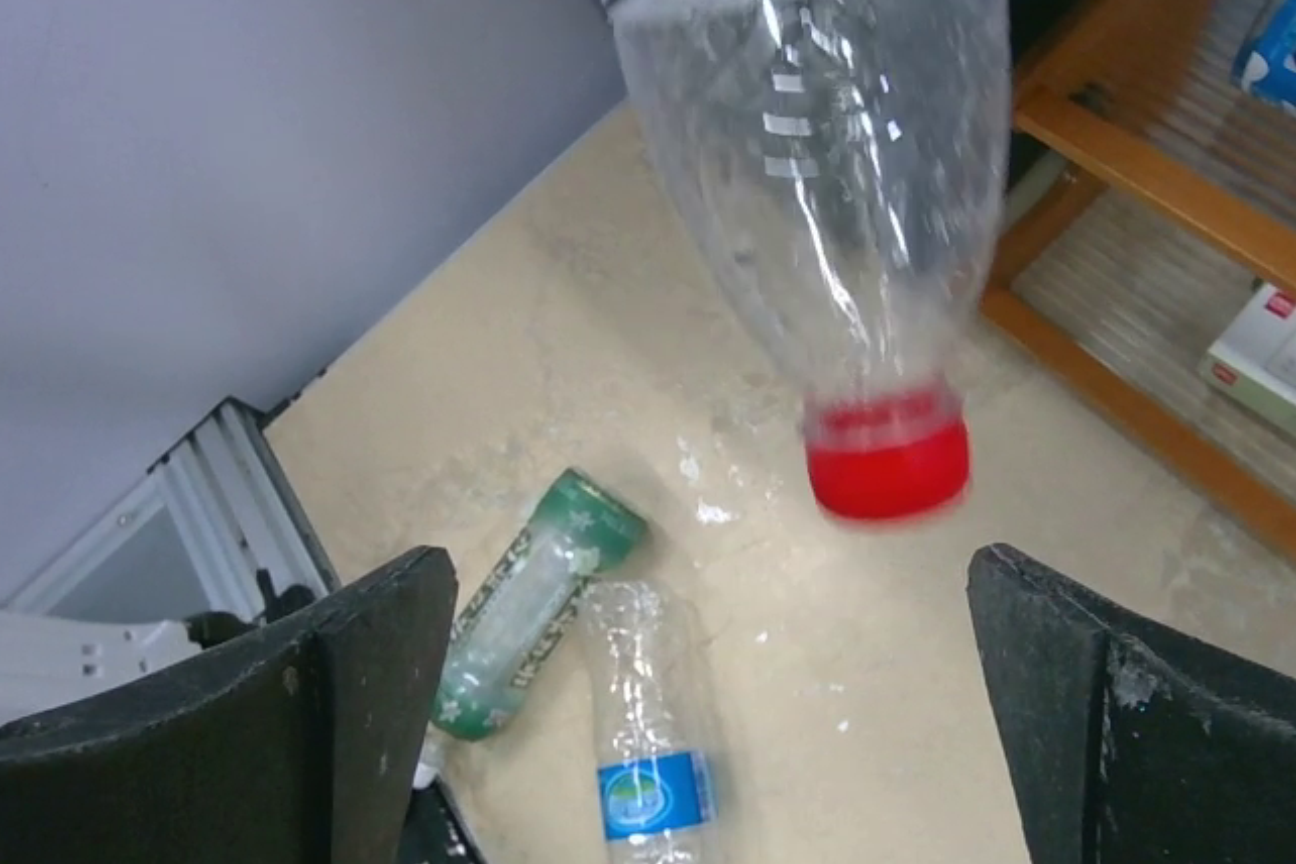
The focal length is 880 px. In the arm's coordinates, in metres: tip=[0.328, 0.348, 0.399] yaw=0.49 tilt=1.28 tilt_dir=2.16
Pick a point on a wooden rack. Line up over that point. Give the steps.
Wooden rack: pixel (1260, 196)
Spot straight below the gripper: (930, 728)
Gap right in the image ≈ 0.174 m
Gap up in the image ≈ 0.204 m
Image right, in the arm's axes = (cos(yaw), sin(yaw)) = (cos(0.49), sin(0.49)) = (0.882, 0.471)
Image up, in the arm's axes = (-sin(yaw), cos(yaw)) = (-0.471, 0.882)
Move = gap right * image right + gap up * image up = 0.174 * (0.882, 0.471) + 0.204 * (-0.471, 0.882) = (0.057, 0.262) m
Target = tip + move = (0.328, 0.348) + (0.057, 0.262) = (0.385, 0.610) m
Distance to move = sqrt(0.057^2 + 0.262^2) = 0.268 m
Lined up already (within 0.02 m)? 0.268 >= 0.02, so no
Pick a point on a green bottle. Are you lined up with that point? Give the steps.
Green bottle: pixel (535, 600)
Spot straight below the gripper: (930, 728)
Gap right in the image ≈ -0.223 m
Gap up in the image ≈ 0.077 m
Image right, in the arm's axes = (cos(yaw), sin(yaw)) = (cos(0.49), sin(0.49)) = (0.882, 0.471)
Image up, in the arm's axes = (-sin(yaw), cos(yaw)) = (-0.471, 0.882)
Move = gap right * image right + gap up * image up = -0.223 * (0.882, 0.471) + 0.077 * (-0.471, 0.882) = (-0.233, -0.037) m
Target = tip + move = (0.328, 0.348) + (-0.233, -0.037) = (0.095, 0.311) m
Distance to move = sqrt((-0.233)^2 + (-0.037)^2) = 0.236 m
Lined up (within 0.02 m)? 0.236 >= 0.02, so no
